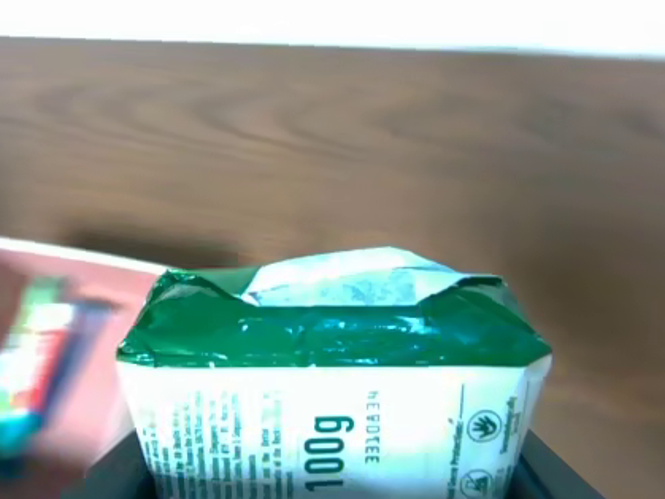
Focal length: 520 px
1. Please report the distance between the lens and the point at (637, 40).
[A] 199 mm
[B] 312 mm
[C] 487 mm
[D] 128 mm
[C] 487 mm
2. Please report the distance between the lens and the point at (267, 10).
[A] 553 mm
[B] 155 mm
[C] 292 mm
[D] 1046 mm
[A] 553 mm
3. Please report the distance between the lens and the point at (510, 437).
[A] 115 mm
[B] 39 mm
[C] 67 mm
[C] 67 mm
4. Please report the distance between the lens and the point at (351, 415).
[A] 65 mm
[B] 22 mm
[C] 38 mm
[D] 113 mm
[A] 65 mm
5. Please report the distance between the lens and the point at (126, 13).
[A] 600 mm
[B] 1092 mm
[A] 600 mm
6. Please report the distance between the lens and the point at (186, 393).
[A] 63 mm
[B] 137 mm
[A] 63 mm
